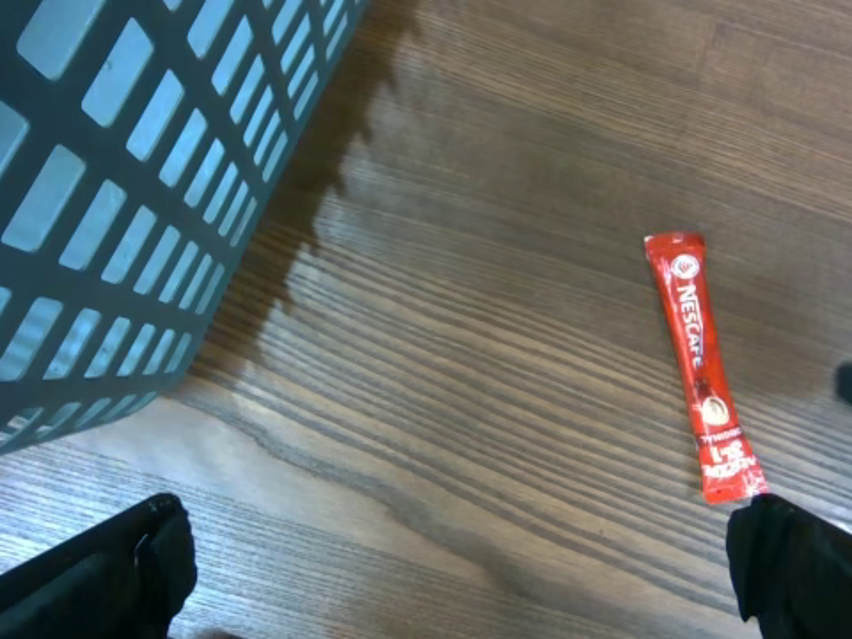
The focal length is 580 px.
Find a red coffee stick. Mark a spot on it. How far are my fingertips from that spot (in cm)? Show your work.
Where the fingertips would meet: pixel (465, 525), depth: about 9.5 cm
Red coffee stick: pixel (675, 249), depth: about 33.2 cm
Forward = object depth - fingertip depth = 33.2 - 9.5 = 23.7 cm
Right of the fingertips: about 11.9 cm
Down from the fingertips: about -7.5 cm
Distance = sqrt(forward^2 + right^2 + down^2) = sqrt(23.7^2 + 11.9^2 + (-7.5)^2) = 27.6 cm
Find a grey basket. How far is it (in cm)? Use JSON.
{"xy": [103, 114], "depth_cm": 14.9}
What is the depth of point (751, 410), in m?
0.33
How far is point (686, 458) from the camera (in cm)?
32.3
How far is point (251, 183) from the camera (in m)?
0.28
